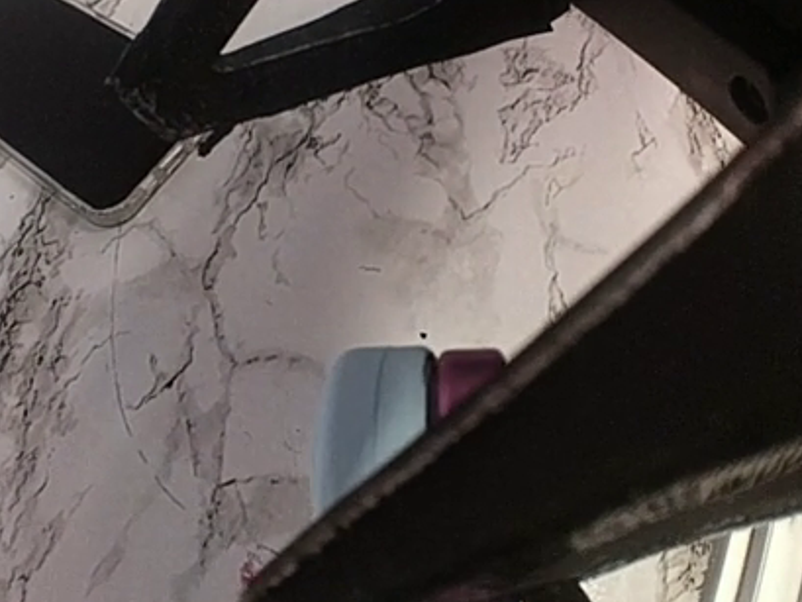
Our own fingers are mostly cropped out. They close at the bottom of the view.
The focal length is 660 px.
Question: how much further forward from the jaw tips to the phone at (24, 61)
No need to be exact.
Answer: 19 cm

Question: Which way is the phone at (24, 61) from the gripper, left or right?
Answer: left

